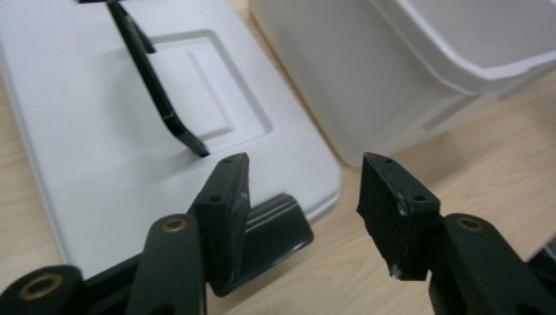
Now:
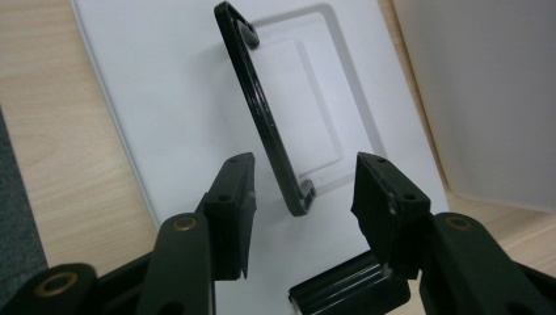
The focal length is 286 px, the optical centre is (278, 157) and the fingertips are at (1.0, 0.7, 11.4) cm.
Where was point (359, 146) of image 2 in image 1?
[249, 121]
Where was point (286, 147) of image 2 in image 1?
[187, 127]
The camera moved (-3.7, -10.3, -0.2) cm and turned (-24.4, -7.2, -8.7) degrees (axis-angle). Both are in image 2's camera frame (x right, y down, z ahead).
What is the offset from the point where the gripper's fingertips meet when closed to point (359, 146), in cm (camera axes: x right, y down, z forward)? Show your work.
In image 1: (249, 121)
Lens distortion: small
Without the rotation = (249, 121) rotated by (24.4, 7.2, 8.7) degrees = (301, -20)
Parallax in y = -20 − 146 = -166 px
Pixels from centre = -20 − 157 = -177 px
Depth = (focal length × move down − pixels from centre × move ahead) / parallax = (286 × (-10.3) − (-177) × (-0.2)) / (-166) = (-2945.8 − 35.4) / (-166) = -2981.2 / (-166) = 18.0 cm
Right of the camera = (x − centre x) × depth / focal length = (359 − 278) × 18.0 / 286 = 5.1 cm
Down from the camera = (y − centre y) × depth / focal length = (146 − 157) × 18.0 / 286 = -0.7 cm
From the fingertips = (right, down, depth) − fingertips = (5.1, -0.7, 18.0) − (1.0, 0.7, 11.4) = (4.1, -1.4, 6.6) cm
Is that point where the fingertips would close? no
